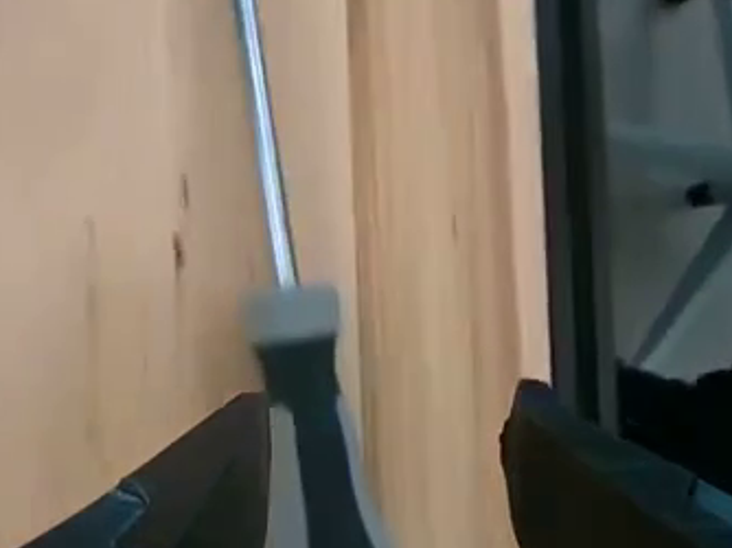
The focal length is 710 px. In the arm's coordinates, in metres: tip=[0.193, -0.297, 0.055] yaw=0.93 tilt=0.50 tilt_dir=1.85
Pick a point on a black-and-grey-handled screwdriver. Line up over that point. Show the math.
Black-and-grey-handled screwdriver: pixel (310, 404)
Where the gripper would land: (285, 393)
Error right in the image: about 0.005 m
Error up in the image: about -0.002 m
Image right, in the arm's axes = (cos(yaw), sin(yaw)) = (cos(0.93), sin(0.93)) = (0.598, 0.802)
Image up, in the arm's axes = (-sin(yaw), cos(yaw)) = (-0.802, 0.598)
Move = error right * image right + error up * image up = 0.005 * (0.598, 0.802) + (-0.002) * (-0.802, 0.598) = (0.005, 0.003) m
New position = tip + move = (0.193, -0.297) + (0.005, 0.003) = (0.198, -0.294) m
Distance to move = sqrt(0.005^2 + 0.003^2) = 0.006 m
Lined up before the move (within 0.02 m)? 0.006 < 0.02, so yes
